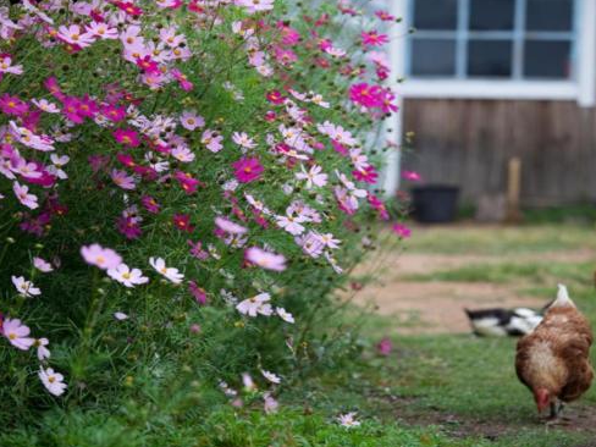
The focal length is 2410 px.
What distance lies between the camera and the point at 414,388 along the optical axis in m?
10.9

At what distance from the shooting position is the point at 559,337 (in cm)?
971

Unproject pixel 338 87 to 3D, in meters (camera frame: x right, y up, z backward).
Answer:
(0.18, 0.59, -10.42)

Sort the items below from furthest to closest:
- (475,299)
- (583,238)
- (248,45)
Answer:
(583,238) > (475,299) > (248,45)

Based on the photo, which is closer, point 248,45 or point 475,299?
point 248,45

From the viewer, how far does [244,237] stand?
311 inches

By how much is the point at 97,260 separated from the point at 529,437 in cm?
360

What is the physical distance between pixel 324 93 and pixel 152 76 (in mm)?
3224

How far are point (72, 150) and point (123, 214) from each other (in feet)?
0.82

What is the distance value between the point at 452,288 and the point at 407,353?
4.79 meters

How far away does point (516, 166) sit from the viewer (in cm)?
2685

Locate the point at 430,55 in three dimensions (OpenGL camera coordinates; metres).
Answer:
(1.54, 1.95, -27.98)

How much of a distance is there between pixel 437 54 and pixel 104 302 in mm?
20721

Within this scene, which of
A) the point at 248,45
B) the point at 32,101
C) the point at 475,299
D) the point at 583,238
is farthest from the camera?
the point at 583,238

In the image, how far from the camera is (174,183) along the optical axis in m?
7.76

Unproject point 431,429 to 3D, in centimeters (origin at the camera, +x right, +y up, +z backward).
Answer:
(50, -76, -896)

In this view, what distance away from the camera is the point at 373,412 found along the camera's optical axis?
9.92 metres

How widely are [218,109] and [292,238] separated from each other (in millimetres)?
572

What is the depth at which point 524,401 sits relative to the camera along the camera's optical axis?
34.5 ft

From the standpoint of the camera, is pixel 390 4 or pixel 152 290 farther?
pixel 390 4

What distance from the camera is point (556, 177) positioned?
27.5 m

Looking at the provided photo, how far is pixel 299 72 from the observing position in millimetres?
9865

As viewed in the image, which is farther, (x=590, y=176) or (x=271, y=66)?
(x=590, y=176)
